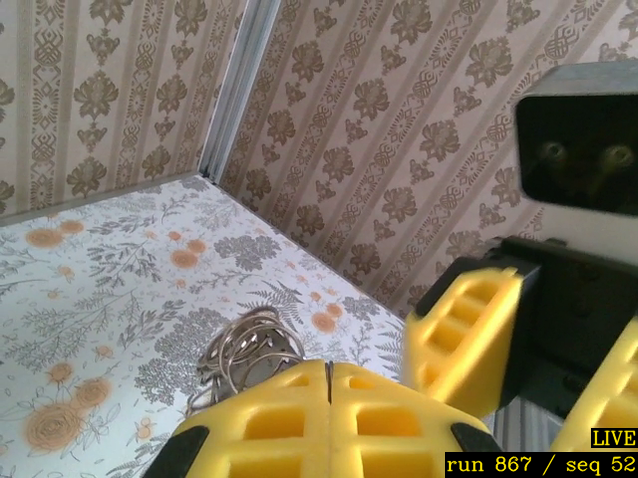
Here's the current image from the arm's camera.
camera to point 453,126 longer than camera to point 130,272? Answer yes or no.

Yes

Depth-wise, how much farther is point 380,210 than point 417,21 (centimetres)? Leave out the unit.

13

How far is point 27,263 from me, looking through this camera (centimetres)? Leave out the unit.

48

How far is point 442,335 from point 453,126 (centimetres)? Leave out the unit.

58

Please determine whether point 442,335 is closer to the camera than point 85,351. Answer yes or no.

Yes

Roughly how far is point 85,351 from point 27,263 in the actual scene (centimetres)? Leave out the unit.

15

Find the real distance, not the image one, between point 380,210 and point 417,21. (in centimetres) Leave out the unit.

32

